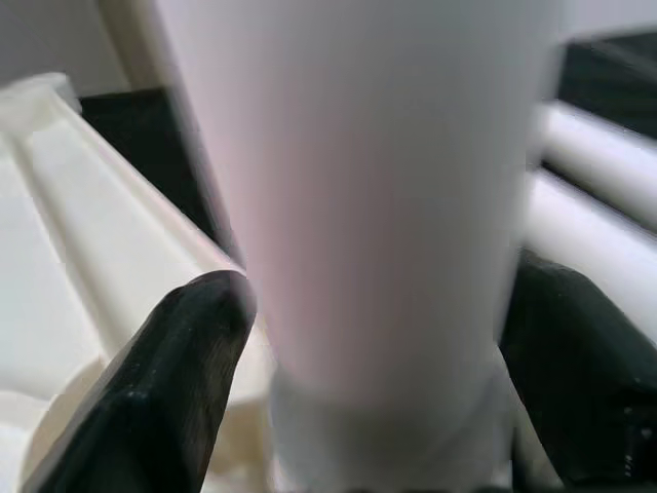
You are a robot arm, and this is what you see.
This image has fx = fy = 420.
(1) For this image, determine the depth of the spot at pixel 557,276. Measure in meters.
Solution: 0.07 meters
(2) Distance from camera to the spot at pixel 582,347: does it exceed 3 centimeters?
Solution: Yep
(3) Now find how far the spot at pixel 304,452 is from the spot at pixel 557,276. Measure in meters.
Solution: 0.06 meters
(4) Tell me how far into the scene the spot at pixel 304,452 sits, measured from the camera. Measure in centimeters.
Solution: 8 centimeters
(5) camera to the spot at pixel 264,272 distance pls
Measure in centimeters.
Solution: 6 centimeters
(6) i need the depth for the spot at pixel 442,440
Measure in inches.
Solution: 3 inches
